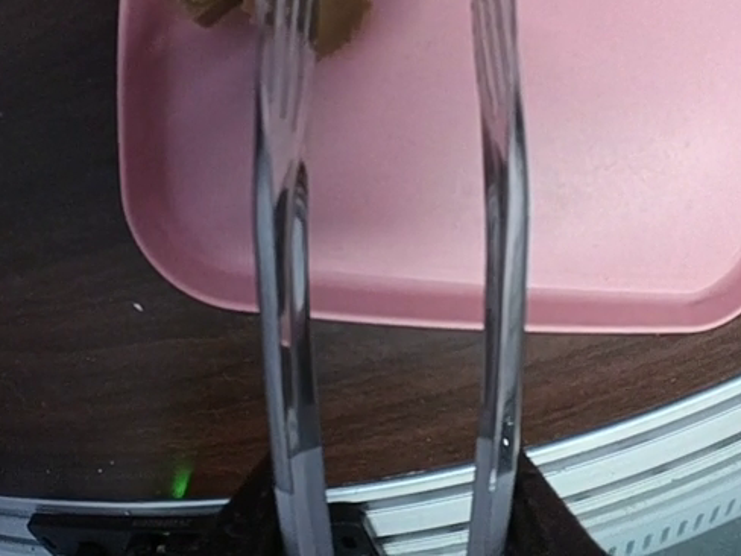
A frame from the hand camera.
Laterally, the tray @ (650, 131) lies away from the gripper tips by 7.8 cm to the right.
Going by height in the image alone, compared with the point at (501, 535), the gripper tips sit higher.
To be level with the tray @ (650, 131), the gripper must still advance 7.7 cm.
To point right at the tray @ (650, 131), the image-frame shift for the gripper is up.
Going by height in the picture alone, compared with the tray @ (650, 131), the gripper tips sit lower.
